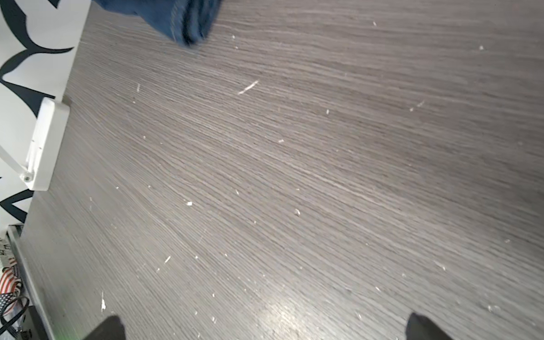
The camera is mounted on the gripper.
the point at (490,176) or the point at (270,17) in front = the point at (490,176)
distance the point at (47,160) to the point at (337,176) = 53 cm
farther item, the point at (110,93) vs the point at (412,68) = the point at (110,93)
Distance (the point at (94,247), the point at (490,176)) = 43 cm
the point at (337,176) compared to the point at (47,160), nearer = the point at (337,176)
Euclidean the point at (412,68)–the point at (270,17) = 14 cm
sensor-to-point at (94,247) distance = 40 cm
